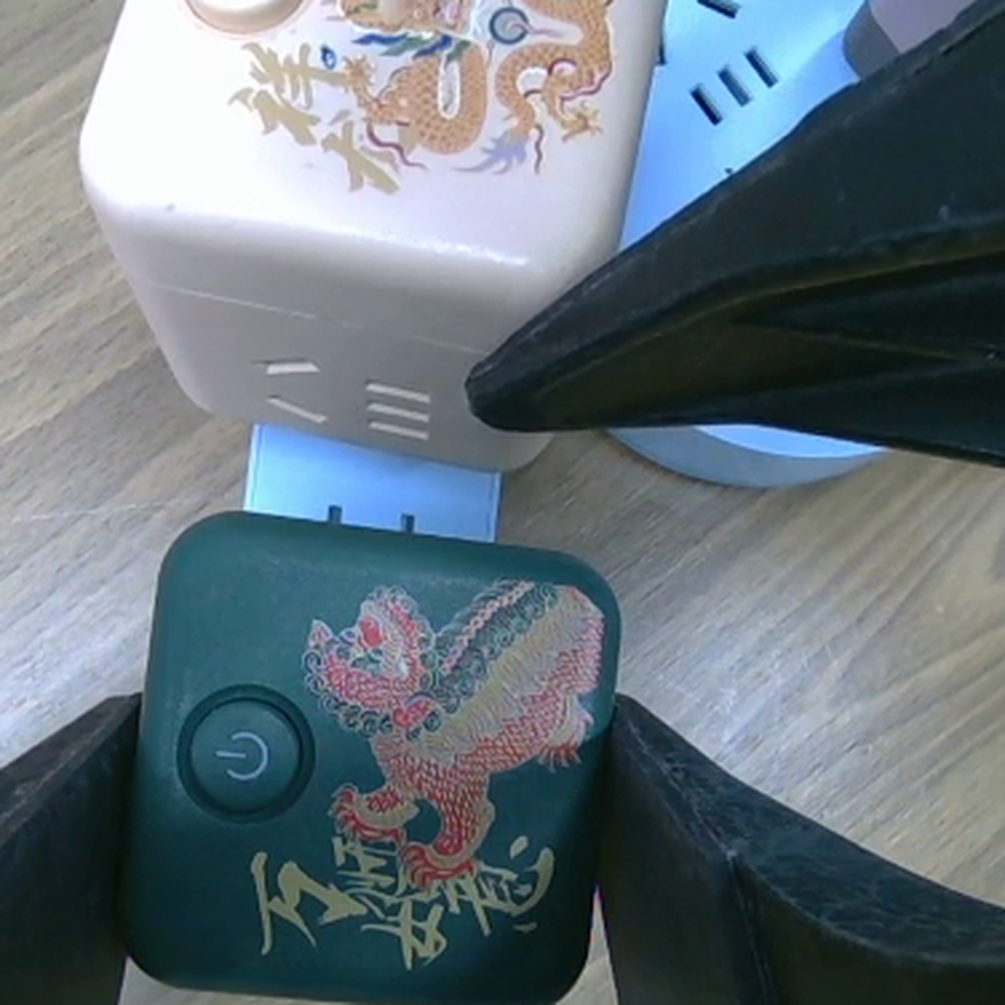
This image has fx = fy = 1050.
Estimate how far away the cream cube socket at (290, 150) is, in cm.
10.4
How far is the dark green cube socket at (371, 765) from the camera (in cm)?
12.4
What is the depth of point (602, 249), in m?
0.104
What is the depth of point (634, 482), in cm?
21.5
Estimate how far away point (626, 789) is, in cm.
12.0
